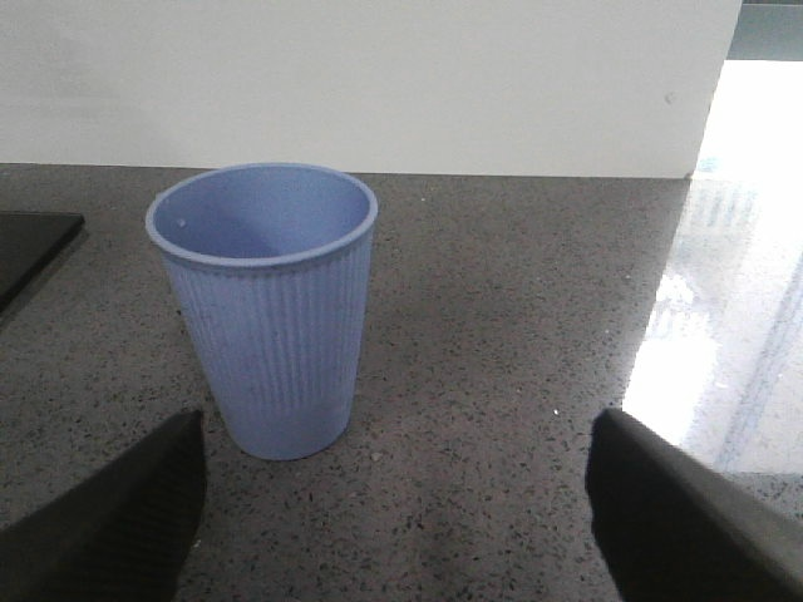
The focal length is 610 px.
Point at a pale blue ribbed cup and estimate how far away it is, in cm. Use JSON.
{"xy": [265, 309], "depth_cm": 20.8}
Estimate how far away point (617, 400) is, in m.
0.298
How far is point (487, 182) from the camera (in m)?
0.502
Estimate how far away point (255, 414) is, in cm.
24.4
